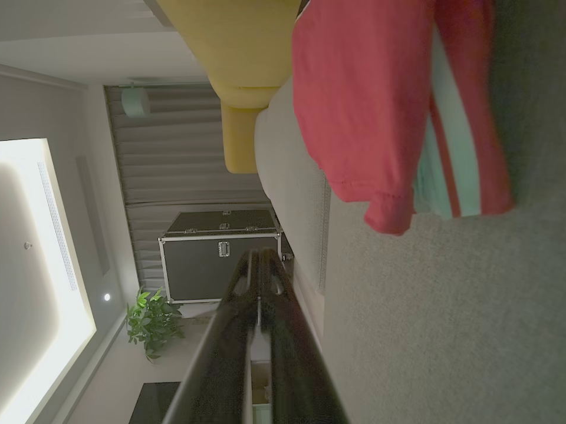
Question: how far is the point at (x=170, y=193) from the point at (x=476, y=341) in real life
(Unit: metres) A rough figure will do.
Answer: approx 3.9m

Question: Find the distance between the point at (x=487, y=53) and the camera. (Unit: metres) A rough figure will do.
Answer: Roughly 0.1m.

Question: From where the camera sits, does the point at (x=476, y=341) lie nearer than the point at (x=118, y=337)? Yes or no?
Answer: Yes.

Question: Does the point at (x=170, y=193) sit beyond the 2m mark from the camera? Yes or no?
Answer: Yes.

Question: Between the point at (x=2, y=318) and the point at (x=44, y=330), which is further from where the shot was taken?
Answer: That's the point at (x=44, y=330).

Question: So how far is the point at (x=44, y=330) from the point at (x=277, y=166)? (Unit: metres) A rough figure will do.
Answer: About 3.1m, straight-line.

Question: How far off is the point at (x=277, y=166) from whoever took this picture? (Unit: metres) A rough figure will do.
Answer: I'd say 1.0m.

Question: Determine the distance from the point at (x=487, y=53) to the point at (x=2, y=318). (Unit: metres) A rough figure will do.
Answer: 3.2m

